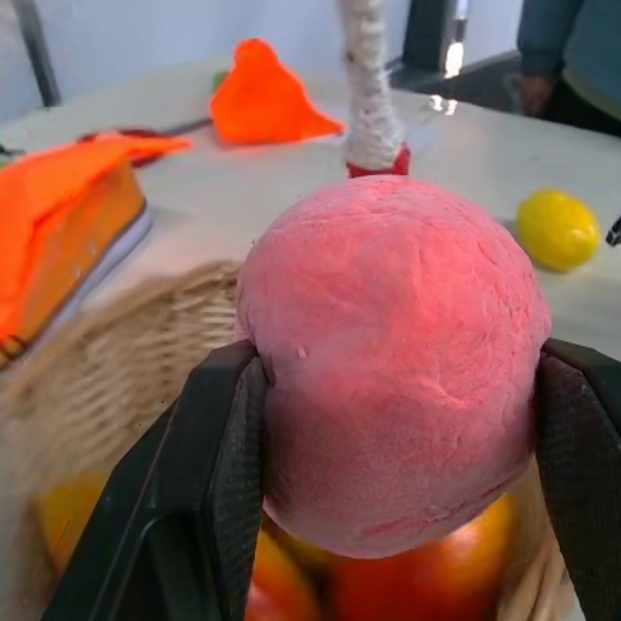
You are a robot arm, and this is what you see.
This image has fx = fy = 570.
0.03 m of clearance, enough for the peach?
no

